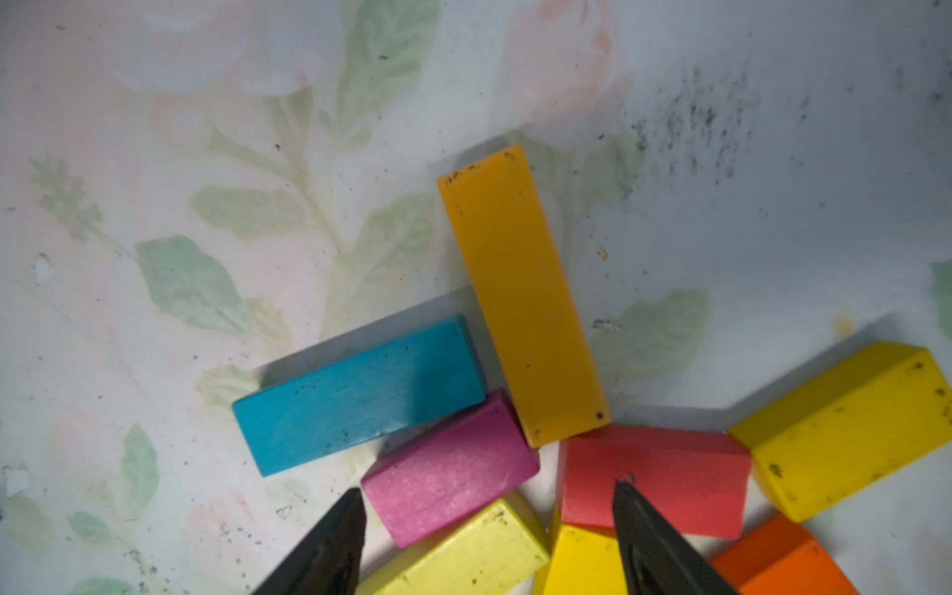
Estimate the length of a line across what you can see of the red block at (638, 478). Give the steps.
Physical size ≈ 6.4 cm
Opposite edges: (557, 471), (747, 488)
Size in the image = sqrt((747 - 557)^2 + (488 - 471)^2) = 191 px
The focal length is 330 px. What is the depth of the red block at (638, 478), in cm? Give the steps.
Depth = focal length * physical size / size in the image = 330 * 6.4 / 191 = 11.1 cm
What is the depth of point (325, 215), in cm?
12.7
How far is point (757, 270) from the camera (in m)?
0.12
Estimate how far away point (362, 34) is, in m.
0.12
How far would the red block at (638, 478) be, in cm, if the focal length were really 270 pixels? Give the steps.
Depth = focal length * physical size / size in the image = 270 * 6.4 / 191 = 9.0 cm
